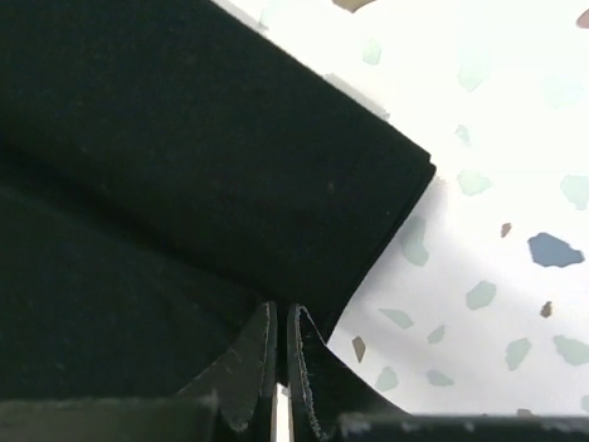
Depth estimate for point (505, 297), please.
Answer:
17.8 centimeters from the camera.
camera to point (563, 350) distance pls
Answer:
Roughly 18.0 centimeters from the viewpoint.
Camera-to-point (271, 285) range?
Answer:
The camera is 16.0 centimeters from point (271, 285).
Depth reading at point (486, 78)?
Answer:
Roughly 16.3 centimeters.
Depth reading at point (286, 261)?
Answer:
I'd say 15.8 centimeters.
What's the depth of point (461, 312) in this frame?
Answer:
Point (461, 312) sits about 18.0 centimeters away.
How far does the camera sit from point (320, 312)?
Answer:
16.5 centimeters or so.
